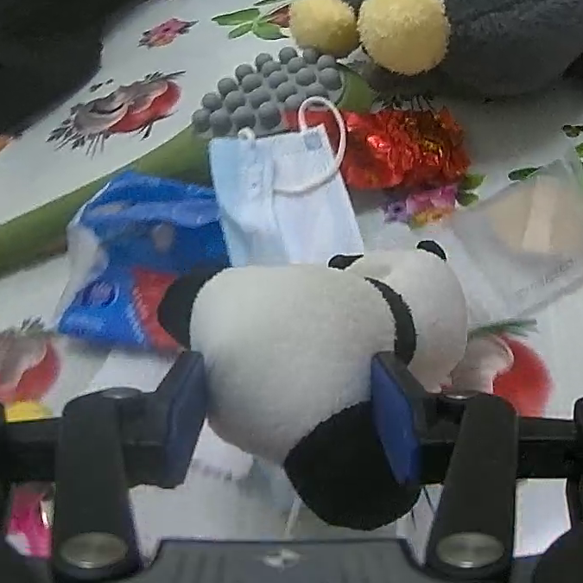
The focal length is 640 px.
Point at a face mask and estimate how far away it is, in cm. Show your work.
Location: (281, 190)
Edge pixels: (216, 198), (340, 178)
Size in pixels = √((340 − 216)² + (198 − 178)²) = 126 px
Actual size ≈ 6.2 cm
Depth = focal length × actual size / size in pixels = 640 × 6.2 / 126 = 31.5 cm
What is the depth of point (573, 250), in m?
0.295
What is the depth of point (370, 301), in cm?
15.3
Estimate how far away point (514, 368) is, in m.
0.267
